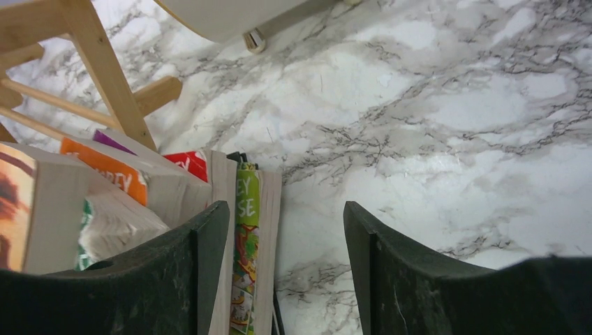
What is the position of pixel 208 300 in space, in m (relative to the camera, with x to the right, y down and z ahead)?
(-0.034, 0.050, 0.115)

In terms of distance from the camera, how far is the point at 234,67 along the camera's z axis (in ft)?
1.266

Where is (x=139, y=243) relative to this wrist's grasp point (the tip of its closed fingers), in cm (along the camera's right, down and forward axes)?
(-7.2, 1.8, 0.0)

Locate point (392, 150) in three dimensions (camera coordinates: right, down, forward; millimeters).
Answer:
(96, -19, 306)

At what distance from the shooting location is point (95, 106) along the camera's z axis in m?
0.477

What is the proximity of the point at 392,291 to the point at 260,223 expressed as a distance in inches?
8.45

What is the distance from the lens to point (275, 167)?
35.2cm

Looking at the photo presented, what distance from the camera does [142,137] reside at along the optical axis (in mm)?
378

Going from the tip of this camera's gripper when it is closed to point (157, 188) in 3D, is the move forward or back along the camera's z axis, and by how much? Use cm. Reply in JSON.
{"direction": "forward", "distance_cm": 3.0}

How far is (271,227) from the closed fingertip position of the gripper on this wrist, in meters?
0.156

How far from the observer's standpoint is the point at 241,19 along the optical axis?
27.8 centimetres

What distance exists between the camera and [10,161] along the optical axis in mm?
175

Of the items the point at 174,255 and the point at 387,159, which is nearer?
the point at 174,255

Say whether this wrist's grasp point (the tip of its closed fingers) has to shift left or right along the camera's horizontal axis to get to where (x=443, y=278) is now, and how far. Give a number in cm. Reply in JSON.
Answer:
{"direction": "right", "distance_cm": 3.1}

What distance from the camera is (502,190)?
10.53 inches

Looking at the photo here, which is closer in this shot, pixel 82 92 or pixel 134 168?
pixel 134 168

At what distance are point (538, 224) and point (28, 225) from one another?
0.354 meters

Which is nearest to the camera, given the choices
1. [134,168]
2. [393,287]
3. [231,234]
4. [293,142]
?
[393,287]

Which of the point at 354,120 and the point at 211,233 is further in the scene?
the point at 354,120

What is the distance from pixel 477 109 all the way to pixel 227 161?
0.234m

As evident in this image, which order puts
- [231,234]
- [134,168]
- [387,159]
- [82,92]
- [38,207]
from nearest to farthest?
[38,207]
[134,168]
[231,234]
[387,159]
[82,92]

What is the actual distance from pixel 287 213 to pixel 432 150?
0.165 meters

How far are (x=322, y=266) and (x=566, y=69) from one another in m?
0.287

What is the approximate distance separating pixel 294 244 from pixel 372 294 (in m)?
0.244

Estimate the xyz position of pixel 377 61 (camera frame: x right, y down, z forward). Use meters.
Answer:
(0.084, -0.115, 0.321)

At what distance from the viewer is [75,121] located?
491mm

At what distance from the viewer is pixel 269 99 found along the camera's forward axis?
0.363 metres
